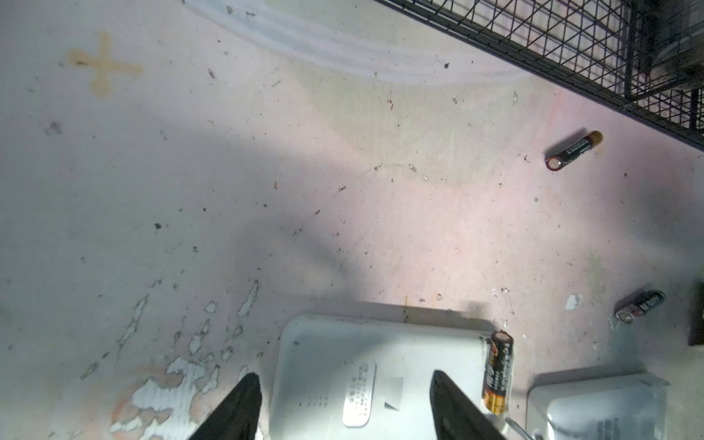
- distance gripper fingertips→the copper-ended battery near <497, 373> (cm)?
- Around 9.6 centimetres to the copper-ended battery near <497, 373>.
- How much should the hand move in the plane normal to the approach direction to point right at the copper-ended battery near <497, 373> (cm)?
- Move the gripper 8.6 centimetres right and 3.3 centimetres down.
